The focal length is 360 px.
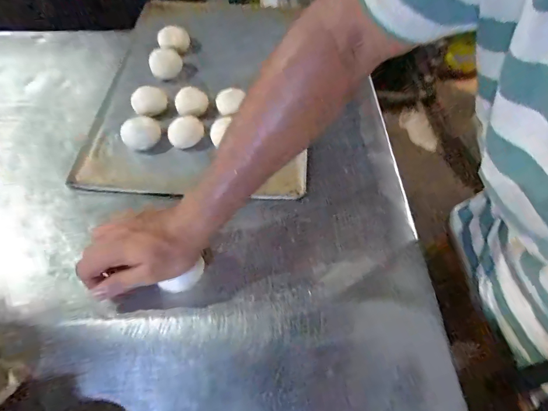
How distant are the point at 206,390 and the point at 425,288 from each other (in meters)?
0.260

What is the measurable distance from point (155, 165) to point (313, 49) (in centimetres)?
30.0

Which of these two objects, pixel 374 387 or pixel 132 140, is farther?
pixel 132 140

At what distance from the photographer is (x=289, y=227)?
466 millimetres

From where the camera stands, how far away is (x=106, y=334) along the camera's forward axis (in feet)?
1.284

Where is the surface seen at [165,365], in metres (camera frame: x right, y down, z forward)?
(-0.108, 0.162, 0.369)

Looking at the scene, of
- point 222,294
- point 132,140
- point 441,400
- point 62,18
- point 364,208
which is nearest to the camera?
point 441,400

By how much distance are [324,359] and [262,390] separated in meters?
0.070

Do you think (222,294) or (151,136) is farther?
(151,136)

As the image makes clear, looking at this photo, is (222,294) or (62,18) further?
(62,18)

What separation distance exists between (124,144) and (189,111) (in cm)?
10.6

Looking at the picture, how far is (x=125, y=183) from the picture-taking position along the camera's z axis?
0.503 meters

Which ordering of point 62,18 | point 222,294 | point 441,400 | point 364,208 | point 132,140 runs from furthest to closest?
point 62,18 → point 132,140 → point 364,208 → point 222,294 → point 441,400

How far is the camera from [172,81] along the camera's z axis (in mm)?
617

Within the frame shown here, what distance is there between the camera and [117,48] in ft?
2.162

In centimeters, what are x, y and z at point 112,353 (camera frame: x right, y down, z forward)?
(-16.5, 15.2, 37.9)

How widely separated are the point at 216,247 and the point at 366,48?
0.279 m

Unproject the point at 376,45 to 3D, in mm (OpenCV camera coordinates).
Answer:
(88, -137, 301)

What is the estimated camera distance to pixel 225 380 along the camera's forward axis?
0.362m

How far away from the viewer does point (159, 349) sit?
378 mm

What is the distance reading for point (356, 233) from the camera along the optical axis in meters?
0.451

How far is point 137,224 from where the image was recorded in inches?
15.47

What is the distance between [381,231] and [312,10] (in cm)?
26.7
